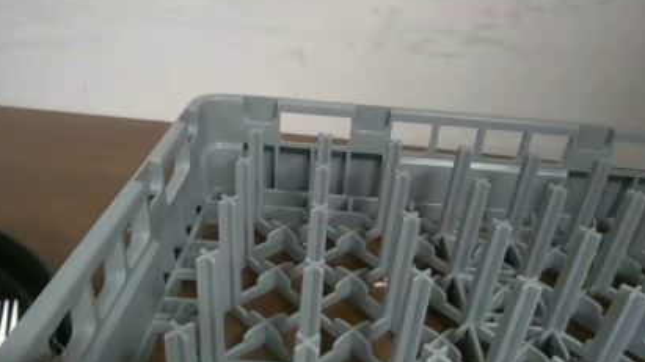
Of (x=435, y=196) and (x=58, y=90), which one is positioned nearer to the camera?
(x=435, y=196)

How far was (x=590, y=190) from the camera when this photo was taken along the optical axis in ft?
1.365

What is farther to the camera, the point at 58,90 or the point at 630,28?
the point at 58,90

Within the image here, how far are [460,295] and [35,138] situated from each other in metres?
0.490

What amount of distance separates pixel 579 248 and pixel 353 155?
195mm

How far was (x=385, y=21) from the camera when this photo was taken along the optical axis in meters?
0.569

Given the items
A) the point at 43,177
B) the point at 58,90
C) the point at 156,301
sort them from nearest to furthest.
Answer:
the point at 156,301 < the point at 43,177 < the point at 58,90

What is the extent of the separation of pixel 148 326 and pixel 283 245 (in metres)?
0.128

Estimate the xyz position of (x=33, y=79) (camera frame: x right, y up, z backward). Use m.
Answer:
(-0.361, 0.127, -0.629)

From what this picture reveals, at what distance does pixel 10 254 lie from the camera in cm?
36.1

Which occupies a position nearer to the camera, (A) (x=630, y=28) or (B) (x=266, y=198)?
(B) (x=266, y=198)

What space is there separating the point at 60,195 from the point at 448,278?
35.4 centimetres

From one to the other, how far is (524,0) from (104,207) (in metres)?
0.475

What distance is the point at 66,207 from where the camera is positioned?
449mm

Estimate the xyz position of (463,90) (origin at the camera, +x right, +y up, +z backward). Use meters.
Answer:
(0.163, 0.105, -0.596)

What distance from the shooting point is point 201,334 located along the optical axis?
0.271 m

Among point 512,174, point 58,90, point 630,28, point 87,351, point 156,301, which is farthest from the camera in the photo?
point 58,90

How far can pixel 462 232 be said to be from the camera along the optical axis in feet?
1.242

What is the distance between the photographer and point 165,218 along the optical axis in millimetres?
333

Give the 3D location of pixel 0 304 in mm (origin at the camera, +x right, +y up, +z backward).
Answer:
(-213, -82, -327)

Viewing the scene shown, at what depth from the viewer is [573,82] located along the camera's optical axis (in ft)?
1.917

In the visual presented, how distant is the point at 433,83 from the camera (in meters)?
0.596

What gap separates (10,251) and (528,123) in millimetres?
404
